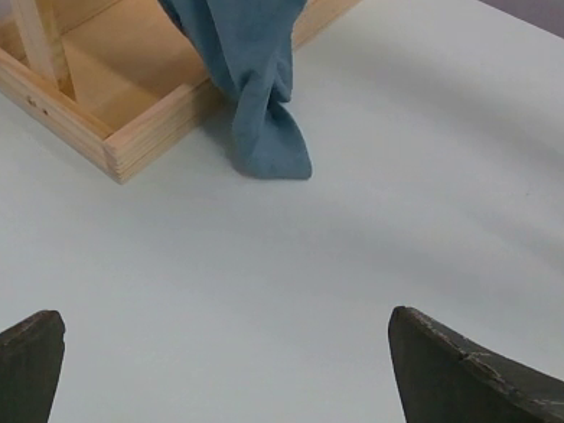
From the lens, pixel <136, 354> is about 444 millimeters away.
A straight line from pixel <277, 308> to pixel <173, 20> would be 277 millimeters long.
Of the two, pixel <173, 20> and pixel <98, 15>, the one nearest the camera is pixel <173, 20>.
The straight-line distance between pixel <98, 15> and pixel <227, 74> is 267 millimeters.
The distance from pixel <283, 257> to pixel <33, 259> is 225 millimeters.
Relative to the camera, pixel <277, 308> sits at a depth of 483 millimeters.
